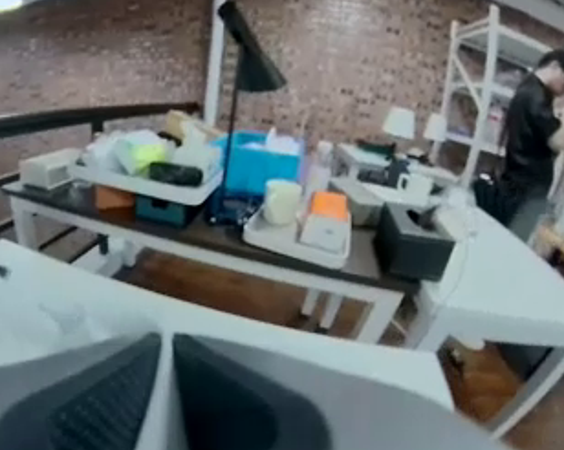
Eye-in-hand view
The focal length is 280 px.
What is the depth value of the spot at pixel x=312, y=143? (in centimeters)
262.4
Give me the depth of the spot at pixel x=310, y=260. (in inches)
23.1
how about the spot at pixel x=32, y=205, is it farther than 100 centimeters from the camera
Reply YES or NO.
NO.
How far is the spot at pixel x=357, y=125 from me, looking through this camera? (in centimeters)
255.6
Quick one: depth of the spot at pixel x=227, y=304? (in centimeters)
149.8
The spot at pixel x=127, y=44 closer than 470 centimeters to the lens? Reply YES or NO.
YES.
